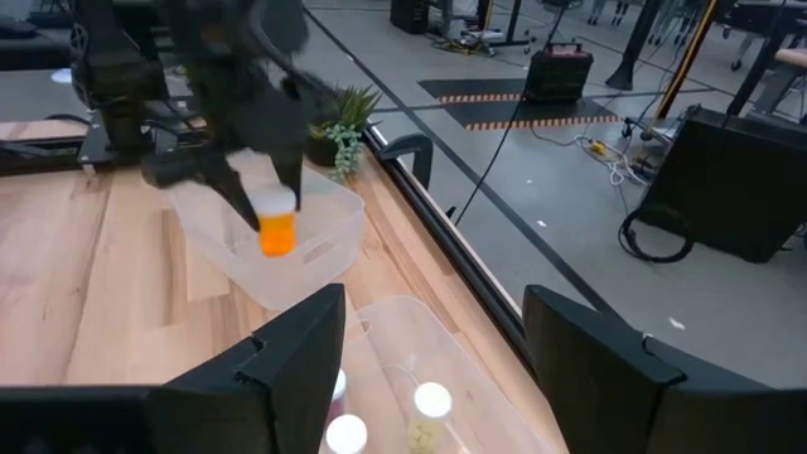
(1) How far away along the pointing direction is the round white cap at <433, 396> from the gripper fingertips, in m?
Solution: 0.14
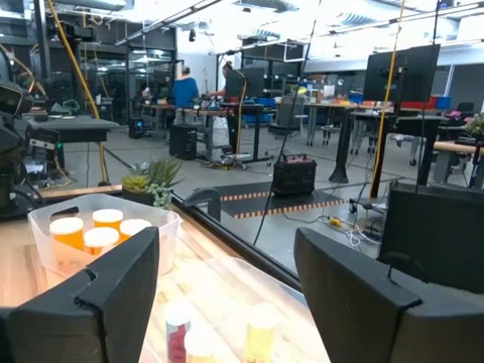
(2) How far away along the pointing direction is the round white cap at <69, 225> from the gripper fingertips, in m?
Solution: 0.33
